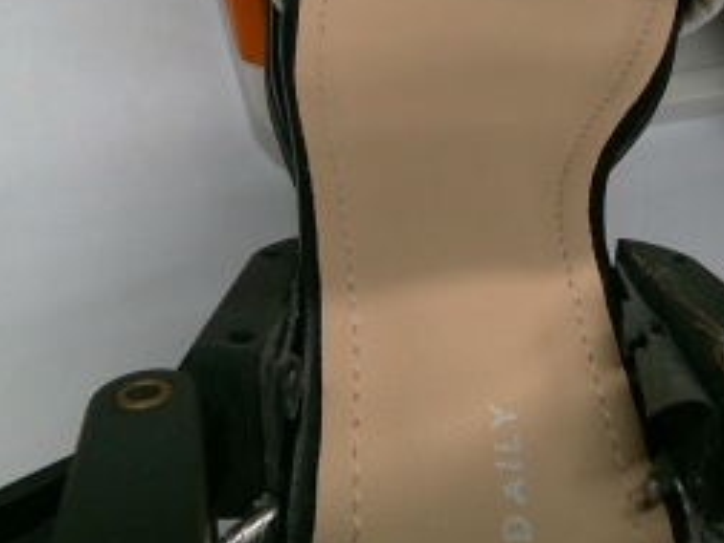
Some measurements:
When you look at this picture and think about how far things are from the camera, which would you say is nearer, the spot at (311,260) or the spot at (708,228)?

the spot at (311,260)

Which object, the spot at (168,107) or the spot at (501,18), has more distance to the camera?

the spot at (168,107)

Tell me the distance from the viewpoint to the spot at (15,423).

13.5 centimetres

